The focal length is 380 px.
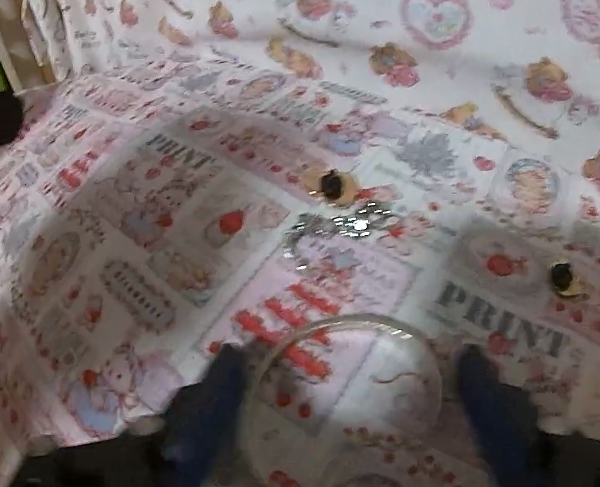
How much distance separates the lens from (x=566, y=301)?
0.12 metres

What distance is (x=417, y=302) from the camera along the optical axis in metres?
0.13

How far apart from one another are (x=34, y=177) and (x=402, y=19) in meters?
0.26

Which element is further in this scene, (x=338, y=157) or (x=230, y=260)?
(x=338, y=157)

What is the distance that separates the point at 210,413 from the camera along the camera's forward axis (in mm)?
85

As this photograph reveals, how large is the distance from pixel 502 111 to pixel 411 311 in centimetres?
12.0

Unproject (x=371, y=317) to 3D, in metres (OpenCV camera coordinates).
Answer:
(0.025, 0.026, 0.131)

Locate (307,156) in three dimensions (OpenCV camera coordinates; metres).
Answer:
(0.003, -0.043, 0.184)

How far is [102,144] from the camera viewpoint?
0.722 ft

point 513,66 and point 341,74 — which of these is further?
point 341,74

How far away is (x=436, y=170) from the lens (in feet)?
0.56

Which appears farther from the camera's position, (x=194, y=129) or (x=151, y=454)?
(x=194, y=129)

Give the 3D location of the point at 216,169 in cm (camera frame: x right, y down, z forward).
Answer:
(-4.2, -3.7, 18.4)

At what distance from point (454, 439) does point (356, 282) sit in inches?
2.62

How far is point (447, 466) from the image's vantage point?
0.10 metres

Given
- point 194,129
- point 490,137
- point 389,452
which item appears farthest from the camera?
point 194,129

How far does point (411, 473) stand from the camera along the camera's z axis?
0.315 ft

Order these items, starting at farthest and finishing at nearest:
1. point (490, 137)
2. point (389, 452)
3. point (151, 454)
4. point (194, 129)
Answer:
point (194, 129)
point (490, 137)
point (389, 452)
point (151, 454)

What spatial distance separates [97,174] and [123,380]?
0.422 ft

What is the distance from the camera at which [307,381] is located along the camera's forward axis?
12.0 centimetres

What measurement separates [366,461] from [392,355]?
0.122 ft

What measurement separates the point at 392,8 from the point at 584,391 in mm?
190

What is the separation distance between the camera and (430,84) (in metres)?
0.19
